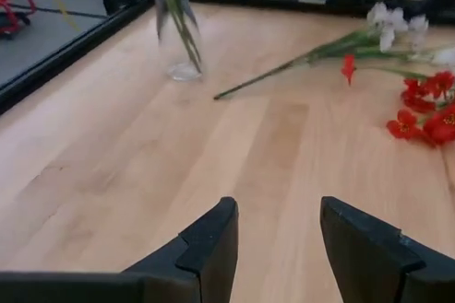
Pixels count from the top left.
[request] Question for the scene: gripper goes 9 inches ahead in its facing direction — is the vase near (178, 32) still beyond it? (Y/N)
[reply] Y.
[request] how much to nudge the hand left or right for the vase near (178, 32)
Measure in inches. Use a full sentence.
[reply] The side-to-side move that centers the gripper on the vase near (178, 32) is 3.9 inches to the left.
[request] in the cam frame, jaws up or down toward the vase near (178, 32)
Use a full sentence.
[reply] Per the wrist feed, pointing the jaws at the vase near (178, 32) needs a move up.
